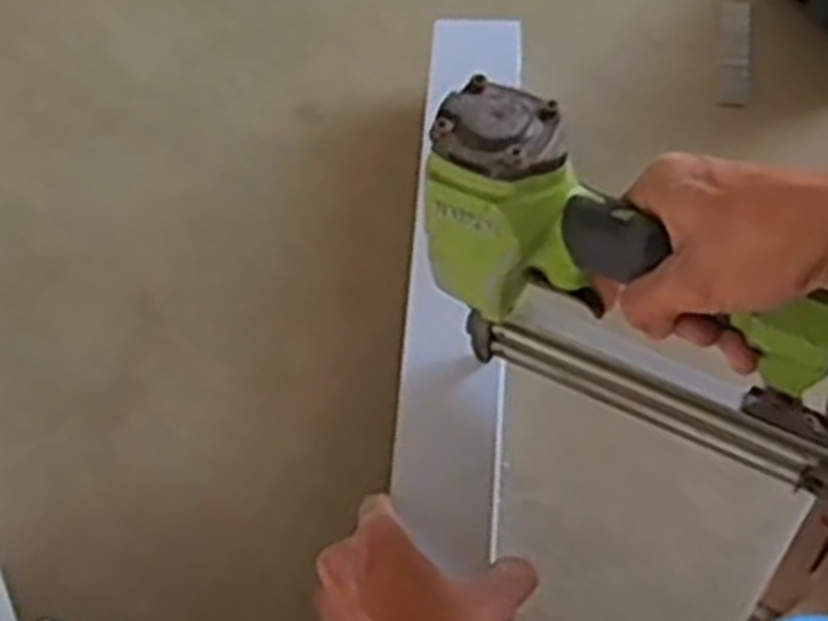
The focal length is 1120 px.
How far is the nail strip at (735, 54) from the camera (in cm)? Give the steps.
Opposite edges: (736, 1), (734, 107)
Real size ≈ 7.2 cm
Size in pixels = √((736 - 734)² + (107 - 1)²) = 106 px
Distance = focal length × real size / size in pixels = 1120 × 7.2 / 106 = 76.1 cm
